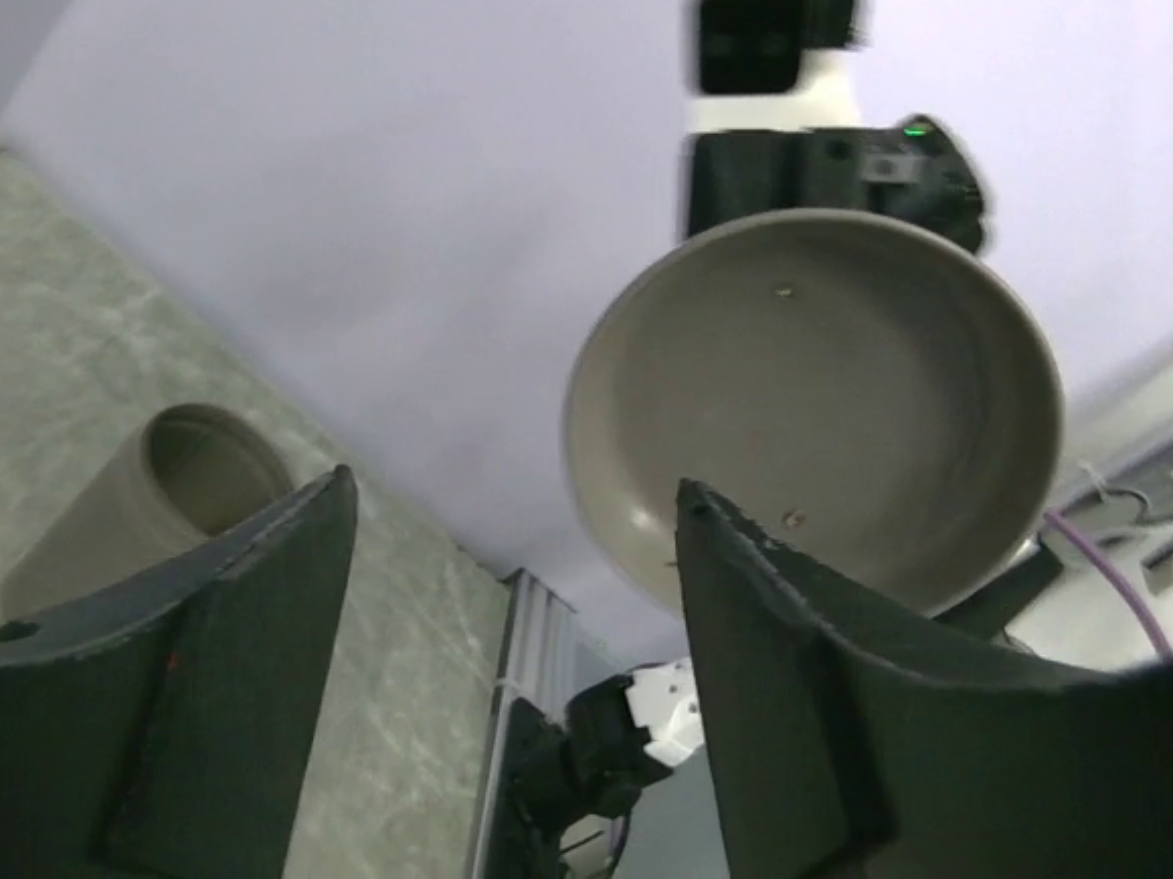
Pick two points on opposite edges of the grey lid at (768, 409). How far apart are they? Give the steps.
Actual span ≈ 10.9 cm
Opposite edges: (567, 408), (1060, 412)
Apparent span = √((1060 - 567)² + (412 - 408)²) = 493 px
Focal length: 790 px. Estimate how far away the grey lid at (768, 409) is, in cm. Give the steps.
Depth = focal length · actual span / apparent span = 790 · 10.9 / 493 = 17.5 cm
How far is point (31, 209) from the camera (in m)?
0.705
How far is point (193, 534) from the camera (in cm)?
40.7
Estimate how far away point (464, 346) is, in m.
0.827
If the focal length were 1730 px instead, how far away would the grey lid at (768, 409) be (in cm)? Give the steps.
Depth = focal length · actual span / apparent span = 1730 · 10.9 / 493 = 38.2 cm
